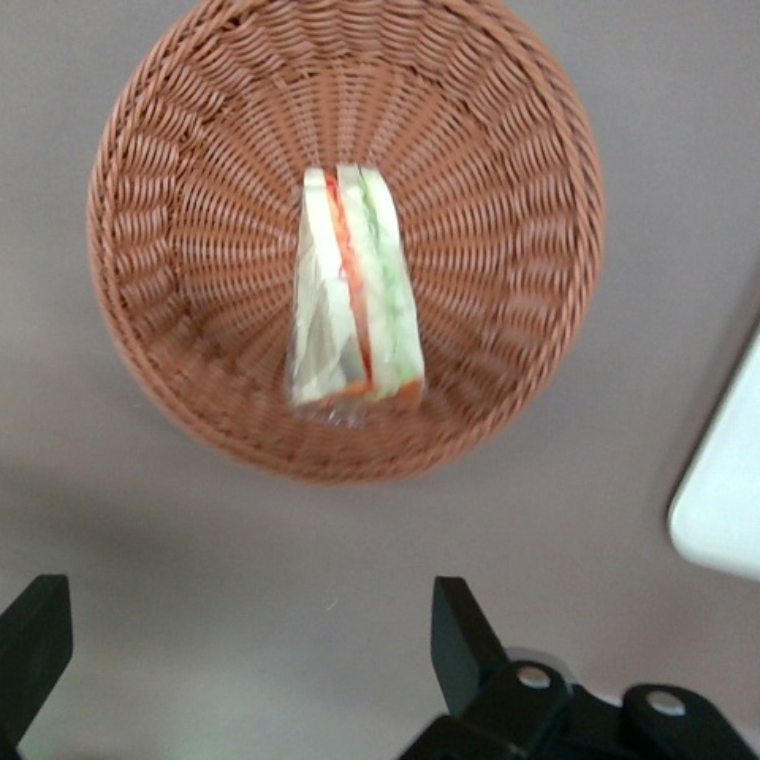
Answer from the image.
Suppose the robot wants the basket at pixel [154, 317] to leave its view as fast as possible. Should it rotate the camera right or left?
right
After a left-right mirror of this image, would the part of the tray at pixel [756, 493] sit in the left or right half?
left
